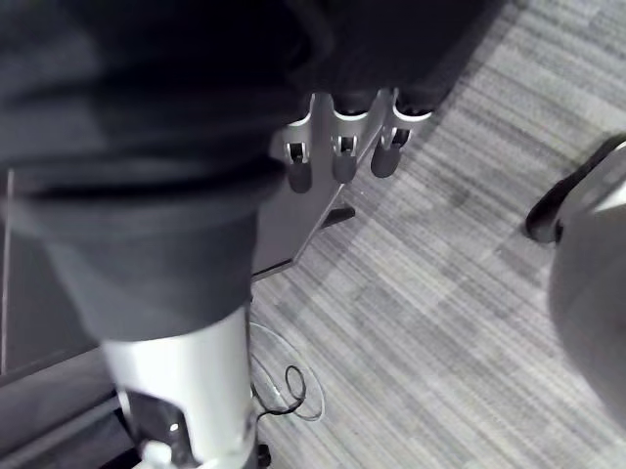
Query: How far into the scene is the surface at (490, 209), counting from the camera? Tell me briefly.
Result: About 54.9 centimeters.
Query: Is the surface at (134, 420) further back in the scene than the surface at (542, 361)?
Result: No
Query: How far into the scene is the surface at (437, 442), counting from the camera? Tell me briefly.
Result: Depth: 66.3 centimeters.
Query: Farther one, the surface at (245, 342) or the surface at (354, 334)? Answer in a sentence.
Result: It's the surface at (354, 334).
